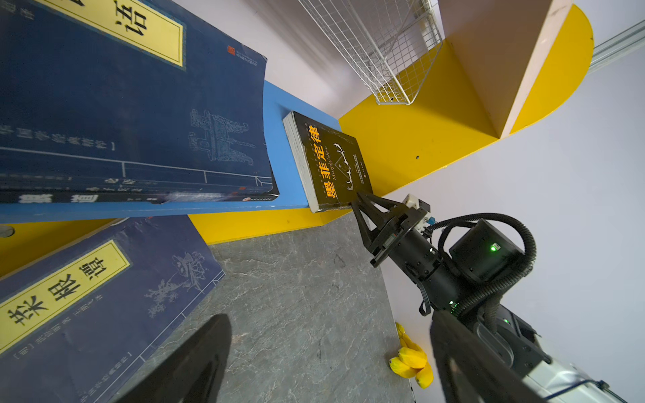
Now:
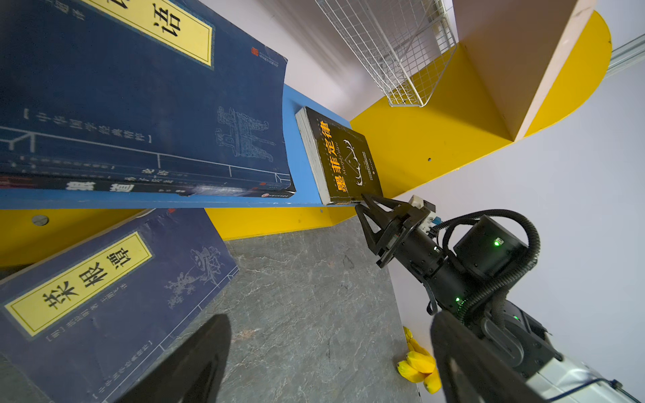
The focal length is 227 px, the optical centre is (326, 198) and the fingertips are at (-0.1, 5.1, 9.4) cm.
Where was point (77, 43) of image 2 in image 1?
[25, 44]
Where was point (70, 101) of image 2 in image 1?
[18, 108]
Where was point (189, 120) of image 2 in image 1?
[159, 124]
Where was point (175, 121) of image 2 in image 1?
[141, 126]
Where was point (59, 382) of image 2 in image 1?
[28, 402]
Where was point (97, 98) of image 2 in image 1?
[50, 104]
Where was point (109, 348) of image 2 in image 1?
[84, 363]
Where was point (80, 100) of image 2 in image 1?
[29, 106]
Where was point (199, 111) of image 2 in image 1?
[169, 115]
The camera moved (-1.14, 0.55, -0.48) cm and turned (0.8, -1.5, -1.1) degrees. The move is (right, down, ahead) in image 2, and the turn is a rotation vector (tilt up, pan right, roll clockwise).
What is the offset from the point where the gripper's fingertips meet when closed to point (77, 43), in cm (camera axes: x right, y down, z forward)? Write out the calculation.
In image 1: (25, 44)
Lens distortion: small
Corrected for the turn = (25, 44) rotated by (-0.8, 1.5, 1.1) degrees = (46, 48)
Parallax in x = 46 - 77 = -31 px
Pixels from centre = 46 - 326 = -280 px
Depth = (focal length * move right - pixels from centre * move ahead) / parallax = (227 * (-1.14) - (-280) * (-0.48)) / (-31) = (-258.78 - 134.4) / (-31) = -393.18 / (-31) = 12.7 cm
Right of the camera ~ -14.0 cm
Down from the camera ~ -8.1 cm
From the fingertips = (right, down, depth) - fingertips = (-14.0, -8.1, 12.7) - (-0.1, 5.1, 9.4) = (-13.9, -13.2, 3.3) cm
Would closing now pinch that exact spot? no
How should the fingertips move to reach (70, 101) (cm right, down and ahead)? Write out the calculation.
In image 1: (18, 108)
Lens distortion: small
Corrected for the turn = (18, 108) rotated by (-0.8, 1.5, 1.1) degrees = (38, 109)
Parallax in x = 38 - 70 = -32 px
Pixels from centre = 38 - 326 = -288 px
Depth = (focal length * move right - pixels from centre * move ahead) / parallax = (227 * (-1.14) - (-288) * (-0.48)) / (-32) = (-258.78 - 138.24) / (-32) = -397.02 / (-32) = 12.4 cm
Right of the camera ~ -14.0 cm
Down from the camera ~ -5.0 cm
From the fingertips = (right, down, depth) - fingertips = (-14.0, -5.0, 12.4) - (-0.1, 5.1, 9.4) = (-13.9, -10.1, 3.0) cm
Would closing now pinch that exact spot? no
